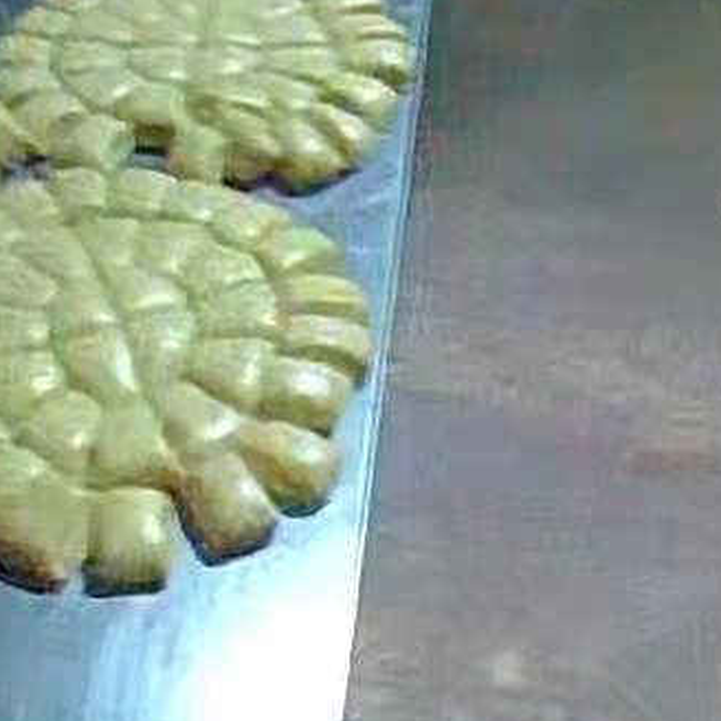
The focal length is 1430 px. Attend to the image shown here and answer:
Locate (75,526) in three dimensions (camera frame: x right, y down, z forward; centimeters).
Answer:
(-11.7, 6.8, 58.8)

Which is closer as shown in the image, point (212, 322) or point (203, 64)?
point (212, 322)

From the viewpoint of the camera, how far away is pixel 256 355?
0.658 meters

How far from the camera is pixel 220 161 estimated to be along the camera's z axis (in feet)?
2.525

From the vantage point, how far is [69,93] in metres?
0.783

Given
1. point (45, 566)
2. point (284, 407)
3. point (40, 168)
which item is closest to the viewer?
point (45, 566)

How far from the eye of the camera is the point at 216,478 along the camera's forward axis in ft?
2.003

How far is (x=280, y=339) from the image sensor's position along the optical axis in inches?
26.25

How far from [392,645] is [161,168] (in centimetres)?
29.3

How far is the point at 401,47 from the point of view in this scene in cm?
83.5

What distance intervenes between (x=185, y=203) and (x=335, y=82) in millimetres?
136

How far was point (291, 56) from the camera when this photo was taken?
2.697ft

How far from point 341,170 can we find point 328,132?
25 mm

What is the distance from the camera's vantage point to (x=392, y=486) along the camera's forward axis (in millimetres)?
634

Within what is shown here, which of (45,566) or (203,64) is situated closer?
(45,566)

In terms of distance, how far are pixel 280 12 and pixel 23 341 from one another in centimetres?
31.0

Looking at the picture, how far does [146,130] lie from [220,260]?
0.121 meters

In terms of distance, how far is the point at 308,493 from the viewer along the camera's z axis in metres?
0.620

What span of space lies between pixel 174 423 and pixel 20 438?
0.067 meters

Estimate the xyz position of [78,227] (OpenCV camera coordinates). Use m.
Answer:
(-0.140, -0.066, 0.700)

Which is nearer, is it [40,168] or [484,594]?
[484,594]

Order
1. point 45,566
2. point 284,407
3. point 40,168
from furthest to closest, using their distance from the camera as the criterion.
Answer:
point 40,168 > point 284,407 > point 45,566

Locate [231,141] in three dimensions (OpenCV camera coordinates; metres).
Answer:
(-0.071, -0.120, 0.777)
